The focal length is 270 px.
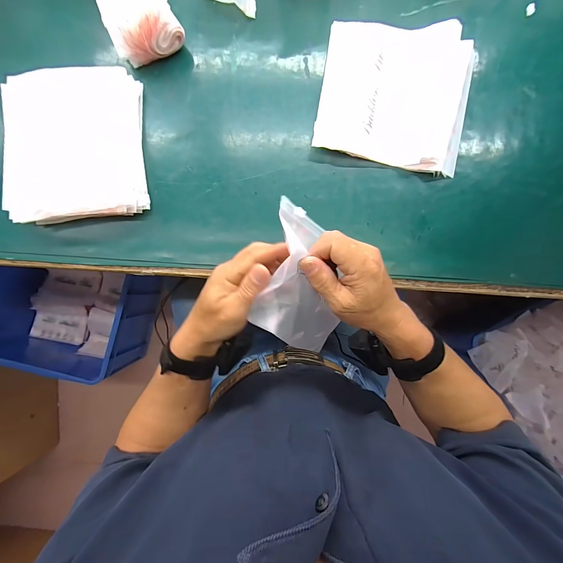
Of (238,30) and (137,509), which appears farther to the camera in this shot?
(238,30)

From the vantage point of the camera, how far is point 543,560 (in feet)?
0.591

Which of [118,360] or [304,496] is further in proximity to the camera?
[118,360]

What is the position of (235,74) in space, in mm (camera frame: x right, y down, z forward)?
(-67, -298, 389)

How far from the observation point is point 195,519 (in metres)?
0.197

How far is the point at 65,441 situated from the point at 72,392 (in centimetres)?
19.2

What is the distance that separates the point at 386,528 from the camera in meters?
0.181

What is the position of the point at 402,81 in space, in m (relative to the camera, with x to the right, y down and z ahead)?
(0.172, -0.284, 0.384)

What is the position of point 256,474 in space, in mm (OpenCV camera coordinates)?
(-20, 157, 220)

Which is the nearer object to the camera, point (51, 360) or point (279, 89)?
point (279, 89)

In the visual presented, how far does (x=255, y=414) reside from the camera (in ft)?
0.978

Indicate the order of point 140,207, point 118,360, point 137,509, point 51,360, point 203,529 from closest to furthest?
point 203,529 < point 137,509 < point 140,207 < point 118,360 < point 51,360

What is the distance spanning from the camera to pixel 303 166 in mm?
384

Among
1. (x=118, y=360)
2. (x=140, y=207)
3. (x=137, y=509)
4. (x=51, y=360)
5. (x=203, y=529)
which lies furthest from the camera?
(x=51, y=360)

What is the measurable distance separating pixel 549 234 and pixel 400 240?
0.665ft

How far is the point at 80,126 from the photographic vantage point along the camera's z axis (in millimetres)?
367

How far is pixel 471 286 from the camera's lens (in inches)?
15.03

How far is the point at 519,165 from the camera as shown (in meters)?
0.388

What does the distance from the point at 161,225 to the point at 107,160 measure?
11.2cm

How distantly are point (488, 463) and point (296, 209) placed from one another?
315mm

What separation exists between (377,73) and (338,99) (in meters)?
0.073

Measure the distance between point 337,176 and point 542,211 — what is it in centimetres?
28.8

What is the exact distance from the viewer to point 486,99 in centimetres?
38.9
